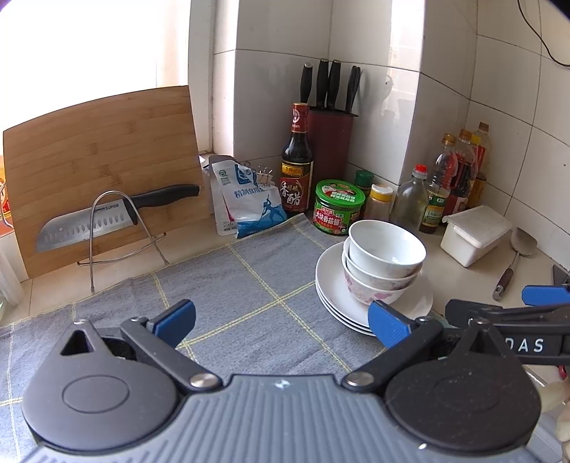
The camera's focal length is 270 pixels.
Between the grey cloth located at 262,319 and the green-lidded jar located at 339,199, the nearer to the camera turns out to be the grey cloth.
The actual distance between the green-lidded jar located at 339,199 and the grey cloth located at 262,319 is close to 27.5 centimeters.
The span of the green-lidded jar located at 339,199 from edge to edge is 9.1 centimeters.
